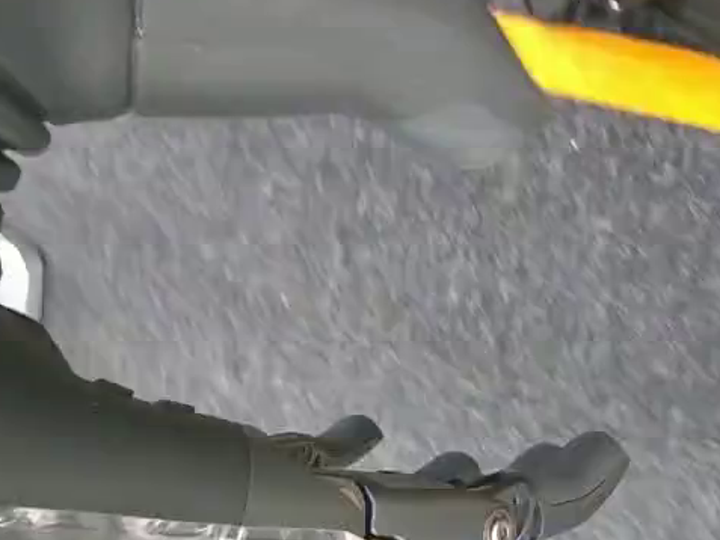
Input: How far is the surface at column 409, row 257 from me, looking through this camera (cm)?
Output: ~77 cm.
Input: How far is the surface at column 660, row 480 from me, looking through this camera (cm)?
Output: ~64 cm.
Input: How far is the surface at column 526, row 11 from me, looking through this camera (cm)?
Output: ~65 cm.
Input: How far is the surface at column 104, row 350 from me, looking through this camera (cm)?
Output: ~112 cm.
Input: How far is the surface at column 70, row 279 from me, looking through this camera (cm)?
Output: ~113 cm.
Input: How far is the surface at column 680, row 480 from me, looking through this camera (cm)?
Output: ~63 cm.
